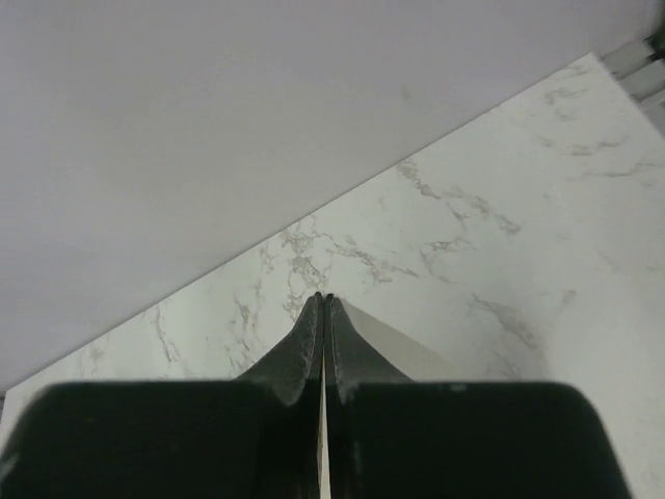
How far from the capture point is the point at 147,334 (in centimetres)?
60.7

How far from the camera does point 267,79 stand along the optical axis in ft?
1.074

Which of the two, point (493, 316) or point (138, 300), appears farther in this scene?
point (138, 300)

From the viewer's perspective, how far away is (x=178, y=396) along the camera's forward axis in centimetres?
3.3

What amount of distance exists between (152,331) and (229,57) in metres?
0.441

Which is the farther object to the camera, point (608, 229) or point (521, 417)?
point (608, 229)

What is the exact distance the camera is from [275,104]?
1.149 ft

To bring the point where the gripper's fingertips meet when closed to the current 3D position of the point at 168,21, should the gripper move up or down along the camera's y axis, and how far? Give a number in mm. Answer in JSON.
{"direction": "up", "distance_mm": 176}

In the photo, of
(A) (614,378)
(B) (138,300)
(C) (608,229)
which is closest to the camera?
(A) (614,378)

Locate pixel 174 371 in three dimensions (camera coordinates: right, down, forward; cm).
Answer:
(-21.2, 16.4, 54.7)

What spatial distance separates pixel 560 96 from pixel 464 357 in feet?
0.833

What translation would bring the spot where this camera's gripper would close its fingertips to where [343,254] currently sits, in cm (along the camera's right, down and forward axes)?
(1.6, -1.7, 30.2)

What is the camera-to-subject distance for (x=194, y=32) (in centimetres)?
28.3

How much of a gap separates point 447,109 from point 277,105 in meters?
0.166

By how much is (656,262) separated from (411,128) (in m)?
0.234

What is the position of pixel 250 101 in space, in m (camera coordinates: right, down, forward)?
(-0.067, -0.126, 0.342)

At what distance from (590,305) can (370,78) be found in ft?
0.831

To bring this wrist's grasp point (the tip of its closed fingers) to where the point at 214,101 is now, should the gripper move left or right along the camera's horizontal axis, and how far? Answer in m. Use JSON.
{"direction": "left", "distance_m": 0.094}

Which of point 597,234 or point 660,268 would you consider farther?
point 597,234

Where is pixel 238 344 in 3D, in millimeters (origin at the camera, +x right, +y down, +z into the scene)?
(-113, 115, 496)

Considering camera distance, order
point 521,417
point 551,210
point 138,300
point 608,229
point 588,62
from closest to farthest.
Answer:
point 521,417 → point 608,229 → point 551,210 → point 588,62 → point 138,300

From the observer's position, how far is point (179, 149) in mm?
371

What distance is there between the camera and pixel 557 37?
34.7cm

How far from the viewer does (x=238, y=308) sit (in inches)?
20.34

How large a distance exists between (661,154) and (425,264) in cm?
20.4

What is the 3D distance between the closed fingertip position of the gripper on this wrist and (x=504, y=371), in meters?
0.238

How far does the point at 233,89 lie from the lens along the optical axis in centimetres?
32.9
